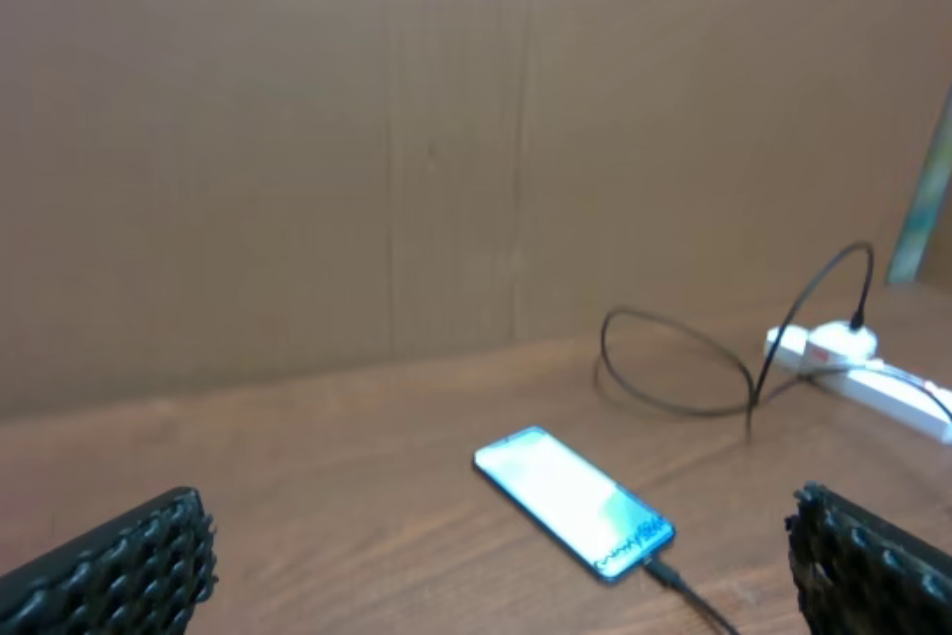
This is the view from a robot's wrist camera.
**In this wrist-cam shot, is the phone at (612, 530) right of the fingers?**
Yes

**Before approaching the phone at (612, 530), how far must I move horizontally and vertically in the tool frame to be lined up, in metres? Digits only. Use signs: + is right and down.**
0.091, 0.243

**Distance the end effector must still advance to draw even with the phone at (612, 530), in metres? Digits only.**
0.230

